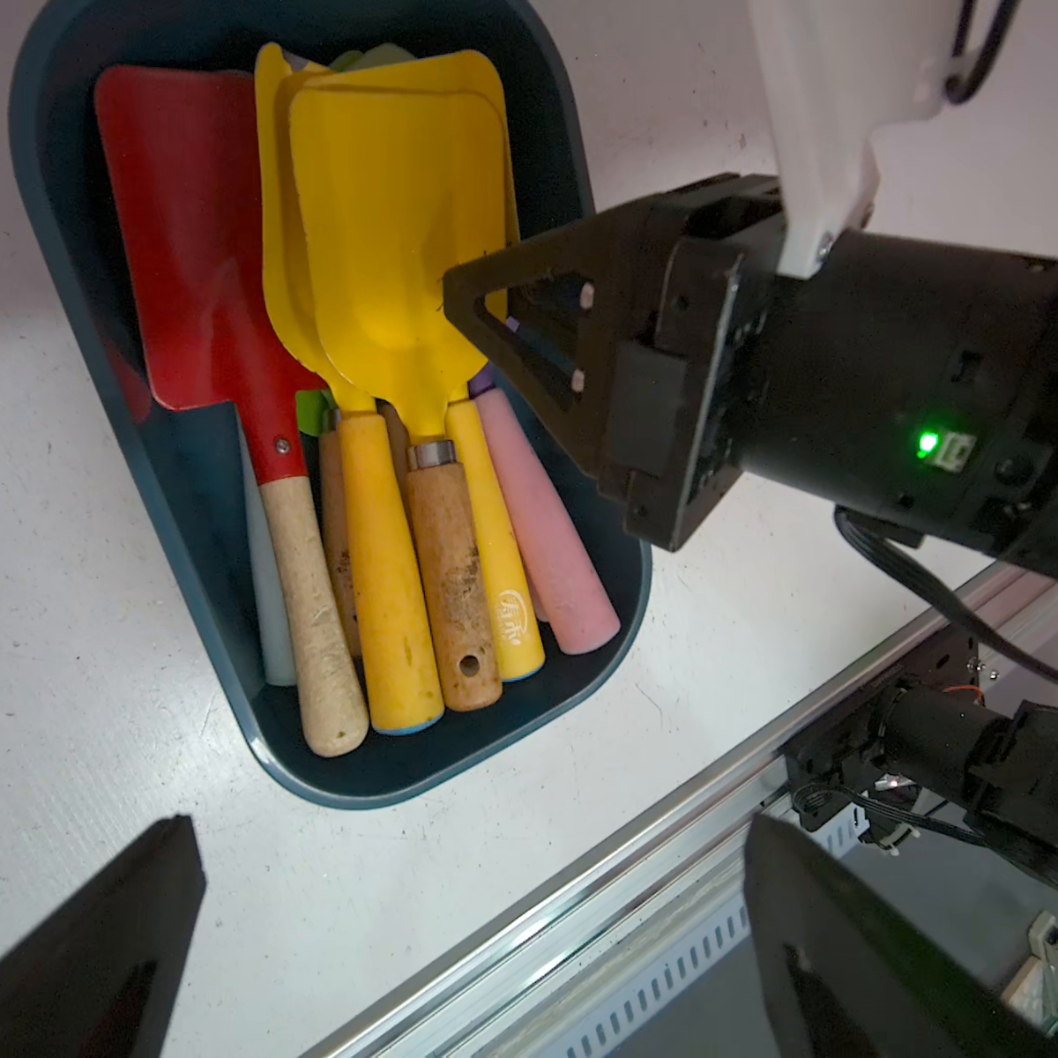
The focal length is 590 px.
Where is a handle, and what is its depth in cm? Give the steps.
Pixel: (402, 681)
Edge pixels: (353, 576), (417, 566)
Size in pixels = sqrt((417 - 353)^2 + (576 - 566)^2) = 65 px
Actual size: about 2.2 cm
Depth = focal length * actual size / size in pixels = 590 * 2.2 / 65 = 20.0 cm
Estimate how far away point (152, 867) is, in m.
0.08
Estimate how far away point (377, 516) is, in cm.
20.3
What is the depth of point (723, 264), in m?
0.11
